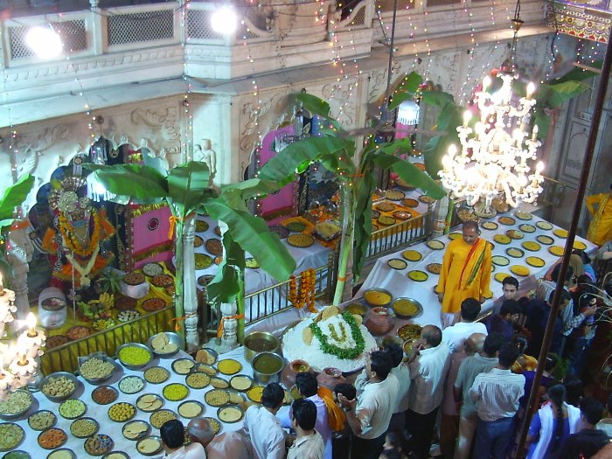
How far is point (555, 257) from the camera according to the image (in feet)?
31.6

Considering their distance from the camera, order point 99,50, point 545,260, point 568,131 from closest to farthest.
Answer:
point 99,50, point 545,260, point 568,131

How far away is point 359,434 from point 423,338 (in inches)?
39.2

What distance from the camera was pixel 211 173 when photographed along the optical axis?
7367mm

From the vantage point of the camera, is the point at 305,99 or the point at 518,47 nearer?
the point at 305,99

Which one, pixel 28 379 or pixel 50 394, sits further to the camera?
pixel 50 394

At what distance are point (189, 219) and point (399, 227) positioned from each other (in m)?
3.62

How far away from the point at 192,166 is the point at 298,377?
2.33 m

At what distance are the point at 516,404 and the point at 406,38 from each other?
5.03 meters

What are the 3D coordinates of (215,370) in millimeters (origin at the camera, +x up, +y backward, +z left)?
(-1431, -7254, 920)

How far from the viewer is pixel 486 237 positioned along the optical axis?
1005cm

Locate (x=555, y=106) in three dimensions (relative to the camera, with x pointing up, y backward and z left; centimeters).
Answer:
(182, -1055, -369)

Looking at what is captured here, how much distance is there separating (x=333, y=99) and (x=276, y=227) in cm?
238

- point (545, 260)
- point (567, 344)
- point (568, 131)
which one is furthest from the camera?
point (568, 131)

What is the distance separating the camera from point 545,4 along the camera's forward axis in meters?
10.7

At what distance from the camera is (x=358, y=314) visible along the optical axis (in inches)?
329

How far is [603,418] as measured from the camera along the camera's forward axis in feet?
20.9

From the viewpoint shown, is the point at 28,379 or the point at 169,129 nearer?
the point at 28,379

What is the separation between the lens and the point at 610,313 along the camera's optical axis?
8.20 meters

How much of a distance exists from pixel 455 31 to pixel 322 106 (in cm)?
318

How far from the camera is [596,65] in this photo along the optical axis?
1062 centimetres

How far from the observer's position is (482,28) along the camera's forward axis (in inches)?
398

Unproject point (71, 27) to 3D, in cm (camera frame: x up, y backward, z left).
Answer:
(176, -623, 205)
